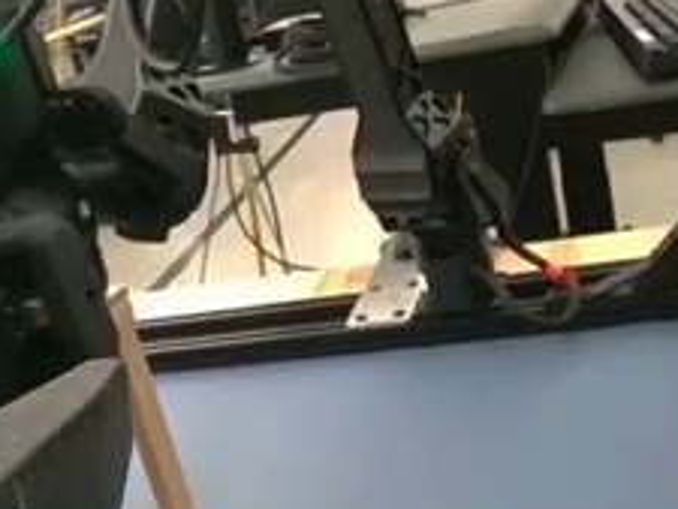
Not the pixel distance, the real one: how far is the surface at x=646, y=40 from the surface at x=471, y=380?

60.8 centimeters

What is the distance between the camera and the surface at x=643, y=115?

105.5 centimeters

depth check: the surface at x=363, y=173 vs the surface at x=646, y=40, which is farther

the surface at x=646, y=40

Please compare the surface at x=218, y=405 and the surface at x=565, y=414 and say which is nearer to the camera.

the surface at x=565, y=414

